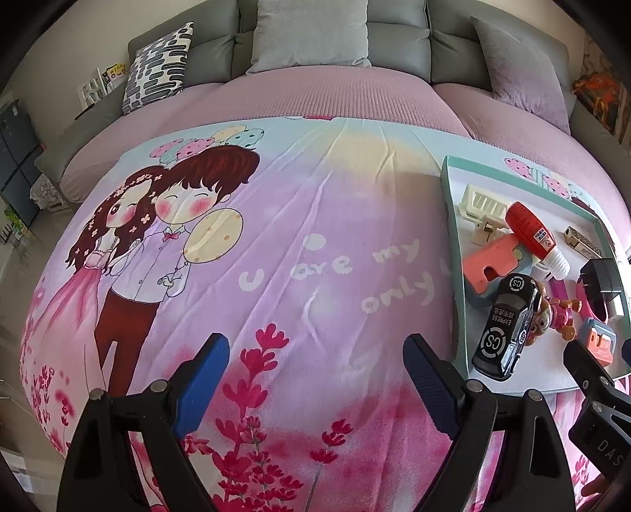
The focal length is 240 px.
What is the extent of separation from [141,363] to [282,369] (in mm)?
123

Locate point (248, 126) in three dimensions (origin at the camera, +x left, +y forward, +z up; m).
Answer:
(0.107, 0.333, 0.236)

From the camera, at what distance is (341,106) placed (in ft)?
1.223

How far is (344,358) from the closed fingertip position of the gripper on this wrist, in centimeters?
3.8

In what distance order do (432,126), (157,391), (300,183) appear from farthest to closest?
(432,126) → (300,183) → (157,391)

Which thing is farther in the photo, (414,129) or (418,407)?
(414,129)

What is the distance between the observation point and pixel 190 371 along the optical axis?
8.1 cm

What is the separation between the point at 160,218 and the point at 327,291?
0.215 metres

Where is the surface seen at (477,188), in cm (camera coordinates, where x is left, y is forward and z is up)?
(-15.3, 18.0, 7.8)

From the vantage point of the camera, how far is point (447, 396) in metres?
0.067

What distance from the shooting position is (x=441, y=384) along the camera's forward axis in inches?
2.86

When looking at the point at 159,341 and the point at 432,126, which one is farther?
the point at 432,126

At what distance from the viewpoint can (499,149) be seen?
0.279 meters

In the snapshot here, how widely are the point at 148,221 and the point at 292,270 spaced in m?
0.198

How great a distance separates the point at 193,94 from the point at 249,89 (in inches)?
14.11

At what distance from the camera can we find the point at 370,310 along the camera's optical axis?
170 millimetres

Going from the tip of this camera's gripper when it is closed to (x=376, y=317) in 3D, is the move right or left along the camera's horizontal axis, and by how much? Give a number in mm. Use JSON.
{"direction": "right", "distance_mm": 44}

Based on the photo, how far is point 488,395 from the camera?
0.198 feet

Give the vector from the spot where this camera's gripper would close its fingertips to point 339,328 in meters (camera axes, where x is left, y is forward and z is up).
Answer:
(-0.018, 0.034, -0.005)

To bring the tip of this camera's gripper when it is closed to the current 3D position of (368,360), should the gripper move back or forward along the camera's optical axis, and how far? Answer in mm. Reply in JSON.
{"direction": "forward", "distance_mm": 20}

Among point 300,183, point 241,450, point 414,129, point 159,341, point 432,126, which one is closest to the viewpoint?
point 241,450

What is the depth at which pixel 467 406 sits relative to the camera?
61mm

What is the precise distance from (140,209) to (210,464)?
0.295 metres

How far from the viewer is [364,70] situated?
51.5 cm

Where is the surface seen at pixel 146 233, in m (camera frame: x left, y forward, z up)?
(0.195, 0.231, 0.044)

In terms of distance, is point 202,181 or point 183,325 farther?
point 202,181

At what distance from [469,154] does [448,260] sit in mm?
204
